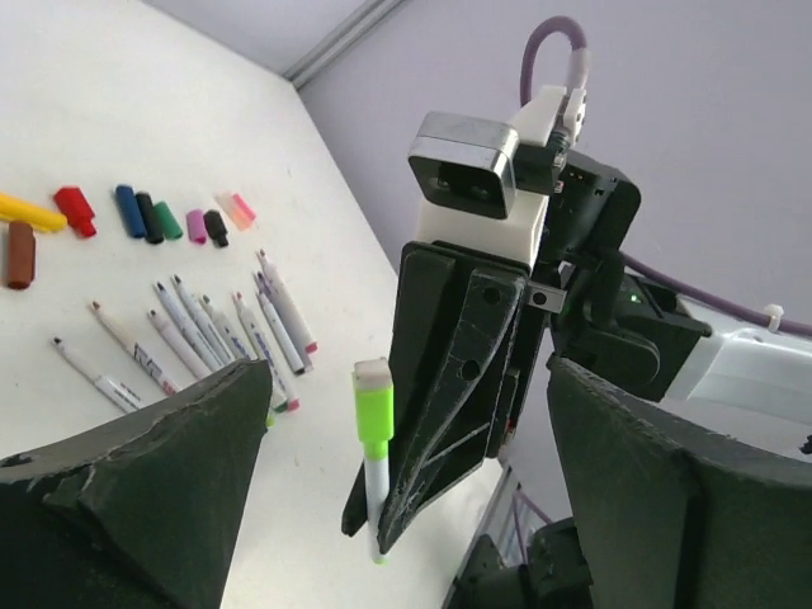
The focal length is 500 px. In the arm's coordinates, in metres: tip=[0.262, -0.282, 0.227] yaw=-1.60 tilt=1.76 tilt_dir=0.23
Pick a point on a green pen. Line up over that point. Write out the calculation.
Green pen: at (373, 386)
Spot straight below the gripper: (32, 586)
Offset right in the image: about 0.004 m
Offset up in the image: about 0.006 m
Image right, in the arm's axes = (cos(yaw), sin(yaw)) = (cos(-1.60), sin(-1.60)) = (-0.029, -1.000)
Image up, in the arm's axes = (-sin(yaw), cos(yaw)) = (1.000, -0.029)
Move = offset right * image right + offset up * image up = 0.004 * (-0.029, -1.000) + 0.006 * (1.000, -0.029) = (0.006, -0.004) m
New position = tip + move = (0.262, -0.282) + (0.006, -0.004) = (0.268, -0.286) m
Length of the move = sqrt(0.006^2 + (-0.004)^2) = 0.007 m
Already lined up (within 0.02 m)? 0.007 < 0.02, so yes
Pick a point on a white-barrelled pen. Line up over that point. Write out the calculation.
White-barrelled pen: at (165, 326)
Spot straight below the gripper: (32, 586)
Offset right in the image: about -0.025 m, after correcting for the viewing angle (in raw pixels, the point is right of the landing spot)
Offset up in the image: about 0.164 m
Image right, in the arm's axes = (cos(yaw), sin(yaw)) = (cos(-1.60), sin(-1.60)) = (-0.029, -1.000)
Image up, in the arm's axes = (-sin(yaw), cos(yaw)) = (1.000, -0.029)
Move = offset right * image right + offset up * image up = -0.025 * (-0.029, -1.000) + 0.164 * (1.000, -0.029) = (0.165, 0.020) m
New position = tip + move = (0.262, -0.282) + (0.165, 0.020) = (0.427, -0.262) m
Length of the move = sqrt(0.165^2 + 0.020^2) = 0.166 m
Already lined up (within 0.02 m)? 0.166 >= 0.02, so no
